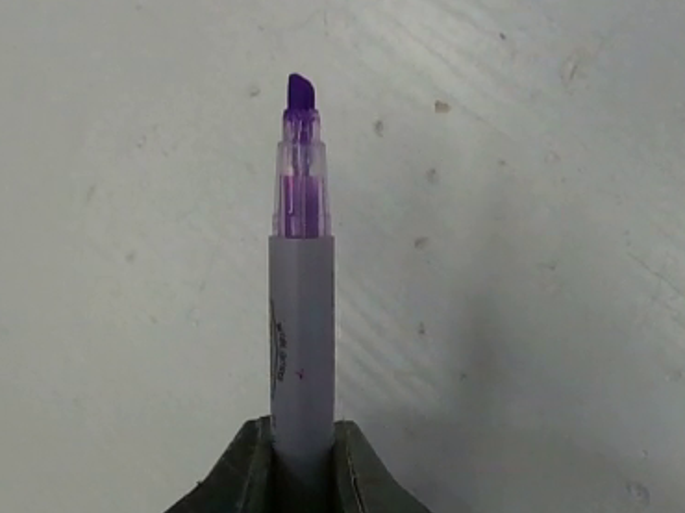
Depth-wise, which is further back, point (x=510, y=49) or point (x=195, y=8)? point (x=195, y=8)
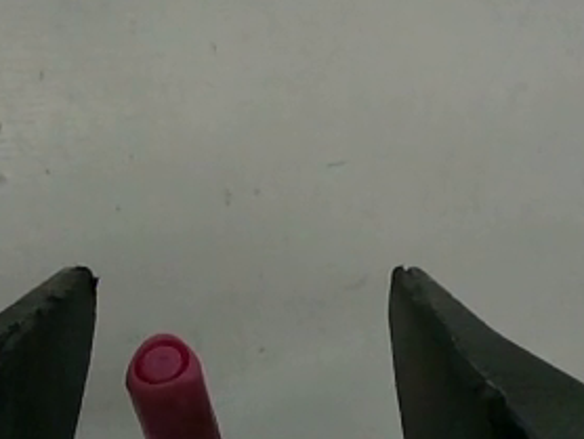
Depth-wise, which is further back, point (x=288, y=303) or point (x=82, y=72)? point (x=288, y=303)
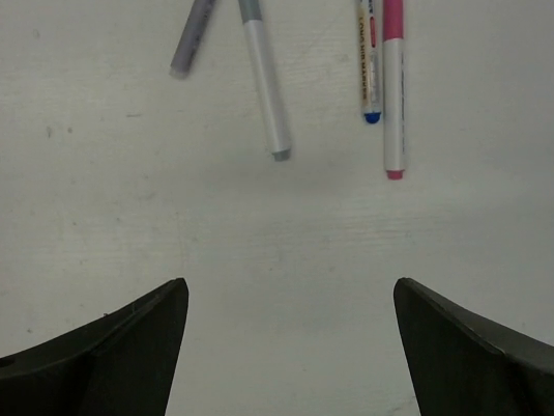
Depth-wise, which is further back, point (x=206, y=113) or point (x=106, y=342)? point (x=206, y=113)
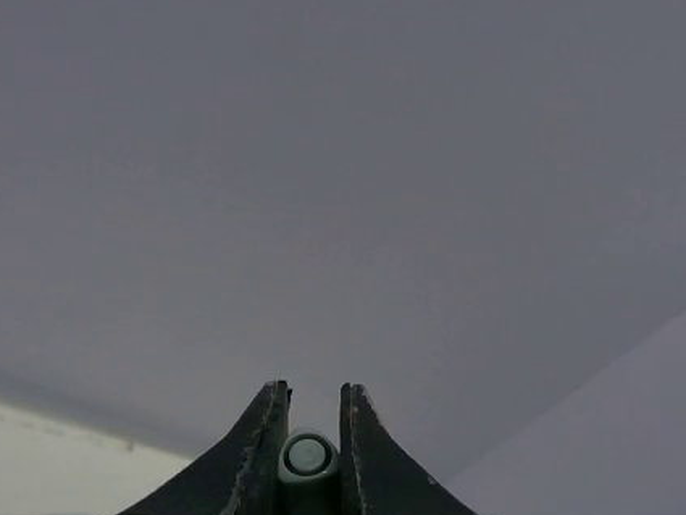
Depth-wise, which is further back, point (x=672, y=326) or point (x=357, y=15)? point (x=672, y=326)
